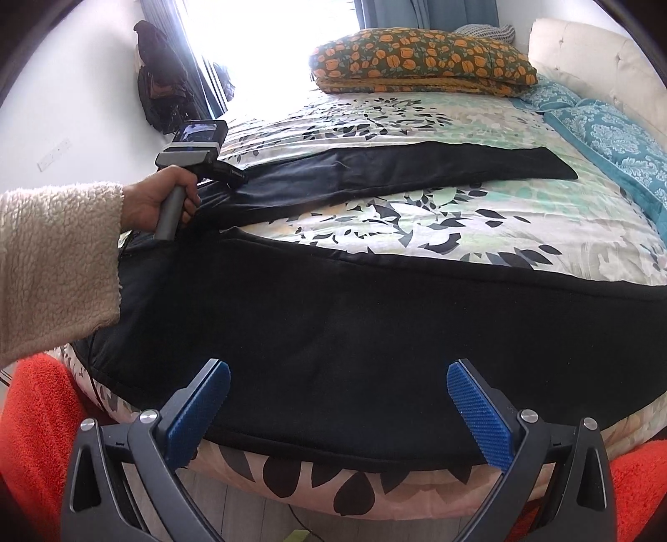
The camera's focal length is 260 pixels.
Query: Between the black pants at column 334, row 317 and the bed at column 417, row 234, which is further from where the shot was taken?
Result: The bed
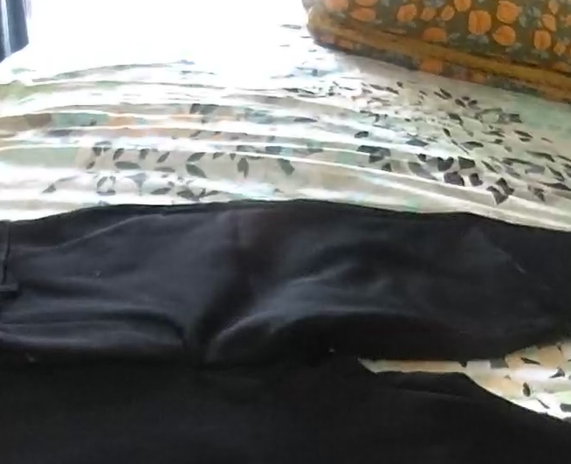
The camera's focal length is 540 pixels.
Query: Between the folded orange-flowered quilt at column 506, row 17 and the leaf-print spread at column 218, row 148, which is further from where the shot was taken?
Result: The folded orange-flowered quilt
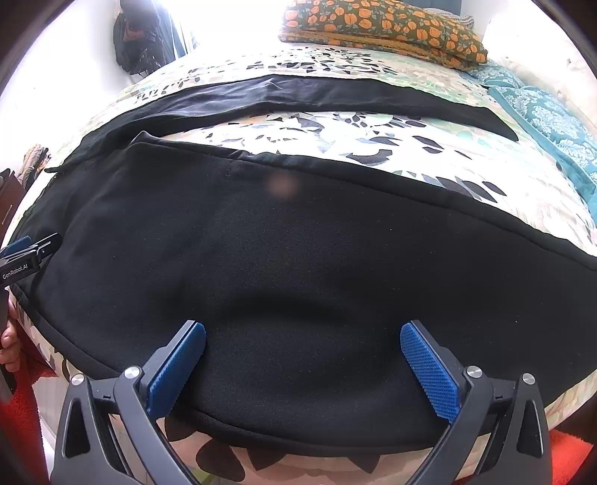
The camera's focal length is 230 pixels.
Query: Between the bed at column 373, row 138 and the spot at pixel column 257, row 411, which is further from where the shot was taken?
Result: The bed at column 373, row 138
